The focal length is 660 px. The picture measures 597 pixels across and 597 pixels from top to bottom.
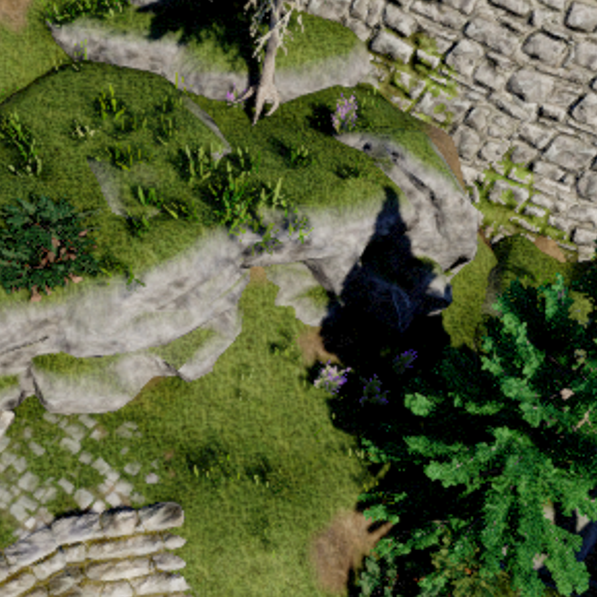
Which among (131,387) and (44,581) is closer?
(44,581)

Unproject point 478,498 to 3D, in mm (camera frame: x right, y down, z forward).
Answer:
(2631, 3095, 10656)

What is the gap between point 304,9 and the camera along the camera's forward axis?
1610 cm

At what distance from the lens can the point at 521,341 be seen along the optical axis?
30.6ft

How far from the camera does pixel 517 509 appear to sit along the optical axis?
10.6 metres

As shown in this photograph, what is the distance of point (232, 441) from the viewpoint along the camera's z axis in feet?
39.4

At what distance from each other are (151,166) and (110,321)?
3.31 meters

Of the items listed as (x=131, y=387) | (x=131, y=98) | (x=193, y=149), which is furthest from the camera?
(x=131, y=98)

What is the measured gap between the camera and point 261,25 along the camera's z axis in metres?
15.3

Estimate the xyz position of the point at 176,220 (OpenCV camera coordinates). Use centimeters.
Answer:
(-223, -138, 1165)

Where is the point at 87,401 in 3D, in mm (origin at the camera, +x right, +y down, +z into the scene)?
(-3957, 1928, 11727)

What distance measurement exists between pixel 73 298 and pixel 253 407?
399 centimetres

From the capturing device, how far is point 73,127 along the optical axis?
1311 centimetres

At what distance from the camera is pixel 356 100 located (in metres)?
14.9

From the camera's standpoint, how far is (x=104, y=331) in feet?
36.1

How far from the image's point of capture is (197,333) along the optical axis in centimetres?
1235

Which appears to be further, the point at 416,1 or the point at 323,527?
the point at 416,1

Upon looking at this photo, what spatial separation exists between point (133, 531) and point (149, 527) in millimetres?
286

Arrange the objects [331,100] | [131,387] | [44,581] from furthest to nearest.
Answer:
[331,100]
[131,387]
[44,581]

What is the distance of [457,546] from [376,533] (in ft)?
6.99

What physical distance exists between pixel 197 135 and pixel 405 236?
459cm

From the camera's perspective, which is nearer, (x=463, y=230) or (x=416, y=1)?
(x=463, y=230)

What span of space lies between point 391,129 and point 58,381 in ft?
26.5
